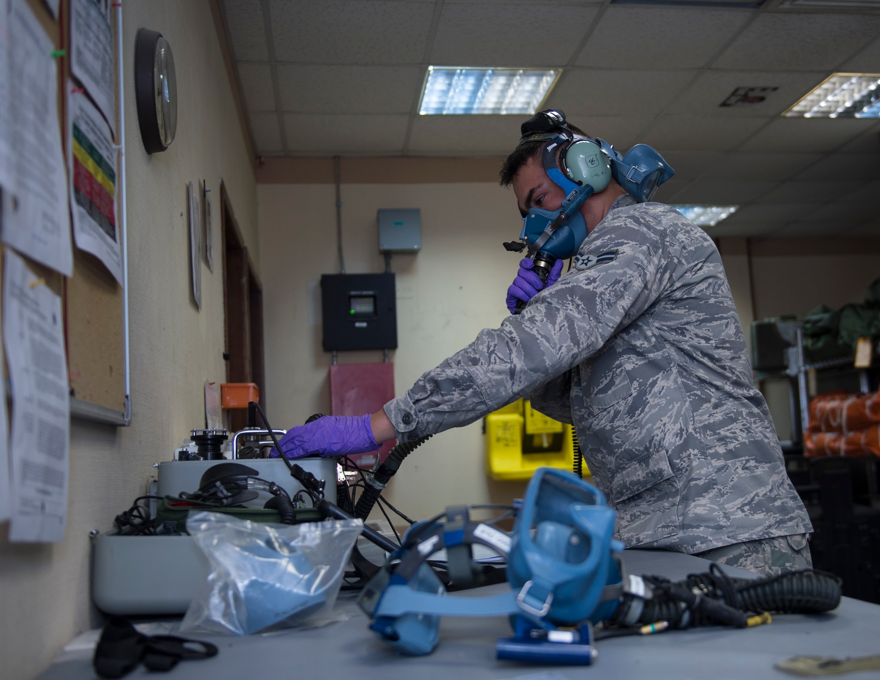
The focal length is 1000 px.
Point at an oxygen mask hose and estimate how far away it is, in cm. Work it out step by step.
Location: (730, 597)
Opposite edges: (617, 608), (839, 590)
Size in pixels = sqrt((839 - 617)^2 + (608 - 590)^2) = 223 px
True size: about 32.6 cm
Depth = focal length * true size / size in pixels = 1000 * 32.6 / 223 = 146.2 cm
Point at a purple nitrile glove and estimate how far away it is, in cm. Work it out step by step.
Location: (328, 438)
Opposite edges: (272, 448), (372, 431)
Size in pixels = sqrt((372 - 272)^2 + (448 - 431)^2) = 101 px
True size: about 20.9 cm
Depth = focal length * true size / size in pixels = 1000 * 20.9 / 101 = 206.9 cm
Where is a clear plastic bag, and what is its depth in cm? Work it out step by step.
Location: (266, 571)
Opposite edges: (189, 605), (349, 550)
Size in pixels = sqrt((349 - 189)^2 + (605 - 550)^2) = 169 px
True size: about 25.3 cm
Depth = focal length * true size / size in pixels = 1000 * 25.3 / 169 = 149.7 cm
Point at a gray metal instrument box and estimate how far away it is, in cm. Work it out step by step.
Location: (177, 556)
Opposite edges: (95, 603), (332, 459)
Size in pixels = sqrt((332 - 95)^2 + (603 - 459)^2) = 277 px
True size: about 44.2 cm
Depth = focal length * true size / size in pixels = 1000 * 44.2 / 277 = 159.6 cm
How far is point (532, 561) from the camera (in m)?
1.300
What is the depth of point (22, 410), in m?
1.356
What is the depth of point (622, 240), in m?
2.115
